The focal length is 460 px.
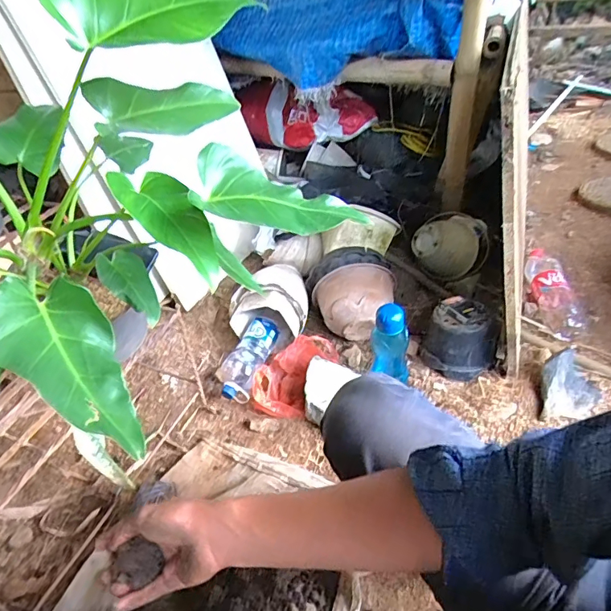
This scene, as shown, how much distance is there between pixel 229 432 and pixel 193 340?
1.061ft

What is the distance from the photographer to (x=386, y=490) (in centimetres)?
38.3

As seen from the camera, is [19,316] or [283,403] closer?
[19,316]

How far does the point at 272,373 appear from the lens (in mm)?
1100

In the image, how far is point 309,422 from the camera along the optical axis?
3.348 feet

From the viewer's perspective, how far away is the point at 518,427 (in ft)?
3.136

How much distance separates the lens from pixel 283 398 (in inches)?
41.49

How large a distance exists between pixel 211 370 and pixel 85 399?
30.57 inches

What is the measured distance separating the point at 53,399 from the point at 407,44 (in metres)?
1.172

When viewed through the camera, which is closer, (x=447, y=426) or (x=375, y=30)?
(x=447, y=426)

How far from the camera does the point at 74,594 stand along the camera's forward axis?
0.750 metres

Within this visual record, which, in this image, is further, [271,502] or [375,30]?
[375,30]

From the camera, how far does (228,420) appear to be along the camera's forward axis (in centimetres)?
107.1

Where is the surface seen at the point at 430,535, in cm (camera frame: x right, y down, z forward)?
(9.9, 18.1, 36.3)

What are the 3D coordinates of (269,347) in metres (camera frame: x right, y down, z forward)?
(-0.090, 0.106, 1.162)

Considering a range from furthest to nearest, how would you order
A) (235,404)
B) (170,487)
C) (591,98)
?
1. (591,98)
2. (235,404)
3. (170,487)

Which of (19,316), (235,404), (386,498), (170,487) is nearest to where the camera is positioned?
(386,498)

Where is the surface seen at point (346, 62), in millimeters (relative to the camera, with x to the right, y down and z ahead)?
(112, -658, 1246)

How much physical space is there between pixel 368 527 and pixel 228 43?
1.486m

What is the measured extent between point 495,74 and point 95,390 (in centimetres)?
123.9

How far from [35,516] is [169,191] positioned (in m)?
0.782

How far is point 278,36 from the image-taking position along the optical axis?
1.403 meters

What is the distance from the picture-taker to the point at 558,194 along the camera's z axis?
1584mm
